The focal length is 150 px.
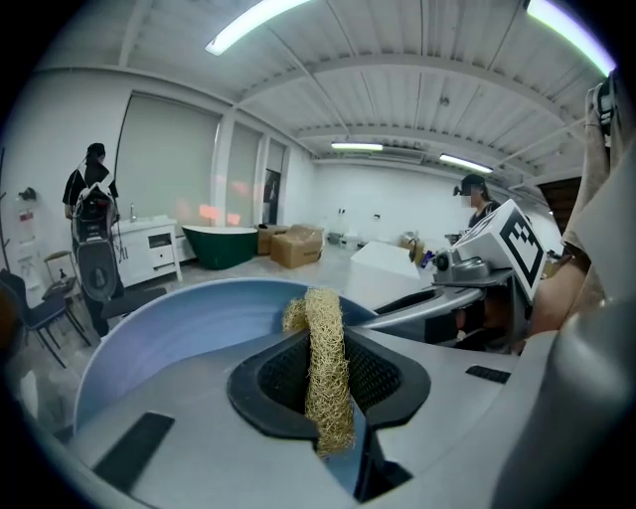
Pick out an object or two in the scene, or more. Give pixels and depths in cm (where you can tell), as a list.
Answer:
- plate [168, 334]
- loofah [325, 368]: 6.9 cm

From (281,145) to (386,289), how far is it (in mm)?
4043

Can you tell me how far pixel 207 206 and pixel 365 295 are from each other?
112.44 inches

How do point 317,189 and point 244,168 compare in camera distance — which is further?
point 317,189

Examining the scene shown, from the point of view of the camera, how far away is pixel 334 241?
15.125 ft

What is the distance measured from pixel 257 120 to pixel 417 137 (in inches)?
125.02

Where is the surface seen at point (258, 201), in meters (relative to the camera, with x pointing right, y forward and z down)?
(-1.424, 3.075, -1.145)

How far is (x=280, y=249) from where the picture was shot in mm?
2502

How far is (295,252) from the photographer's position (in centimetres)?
241.9

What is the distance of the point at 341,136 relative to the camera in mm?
2873

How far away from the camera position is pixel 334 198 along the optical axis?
4648 millimetres

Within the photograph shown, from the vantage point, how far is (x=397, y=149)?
2879 millimetres

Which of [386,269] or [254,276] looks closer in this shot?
[386,269]

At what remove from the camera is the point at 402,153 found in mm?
3016

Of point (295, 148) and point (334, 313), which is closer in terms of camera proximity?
point (334, 313)

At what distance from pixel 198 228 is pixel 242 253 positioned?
0.808 meters

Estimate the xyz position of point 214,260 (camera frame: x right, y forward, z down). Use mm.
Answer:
(-1619, 1943, 118)

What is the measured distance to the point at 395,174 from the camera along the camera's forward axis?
374.8 cm
